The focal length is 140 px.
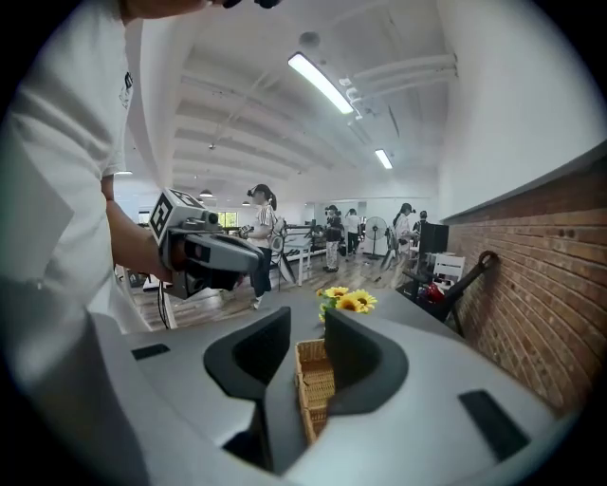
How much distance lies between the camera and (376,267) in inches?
148.77

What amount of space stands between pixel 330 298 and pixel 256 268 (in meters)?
0.409

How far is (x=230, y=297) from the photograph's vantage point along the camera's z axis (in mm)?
2024

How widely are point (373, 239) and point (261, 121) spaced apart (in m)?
5.020

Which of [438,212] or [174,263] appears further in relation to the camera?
[438,212]

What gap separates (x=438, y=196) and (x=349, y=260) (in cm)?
354.4

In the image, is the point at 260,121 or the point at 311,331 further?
the point at 260,121

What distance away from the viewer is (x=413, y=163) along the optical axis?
3.631m

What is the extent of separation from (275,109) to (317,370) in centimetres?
372.4

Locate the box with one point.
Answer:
[315,379]

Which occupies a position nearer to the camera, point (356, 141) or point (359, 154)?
point (356, 141)

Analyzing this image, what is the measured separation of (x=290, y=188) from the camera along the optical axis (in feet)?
18.091

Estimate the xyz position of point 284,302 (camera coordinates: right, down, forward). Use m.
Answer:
(-0.119, 0.320, 0.686)

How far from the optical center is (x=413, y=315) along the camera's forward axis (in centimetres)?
53.0

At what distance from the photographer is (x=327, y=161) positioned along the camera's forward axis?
511.2 cm

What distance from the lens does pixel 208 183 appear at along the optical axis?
5.149 m

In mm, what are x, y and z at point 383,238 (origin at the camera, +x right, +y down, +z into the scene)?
(2699, -19, 4735)

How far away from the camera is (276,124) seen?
2987 millimetres
